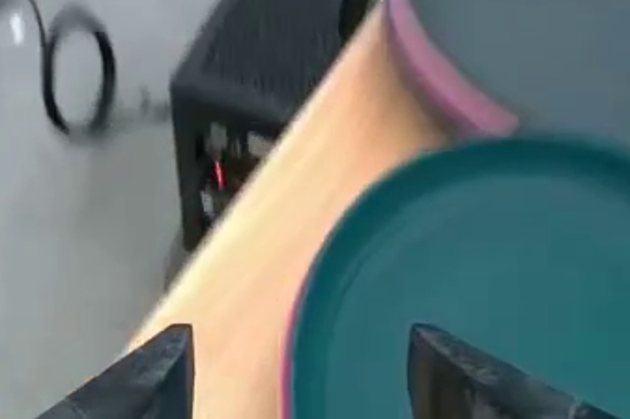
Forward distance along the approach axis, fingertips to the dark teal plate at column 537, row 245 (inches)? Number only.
5.2

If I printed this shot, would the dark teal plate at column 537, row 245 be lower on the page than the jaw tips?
no

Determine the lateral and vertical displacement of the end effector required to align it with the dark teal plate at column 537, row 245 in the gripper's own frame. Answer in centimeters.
right: 10.3, down: 2.4

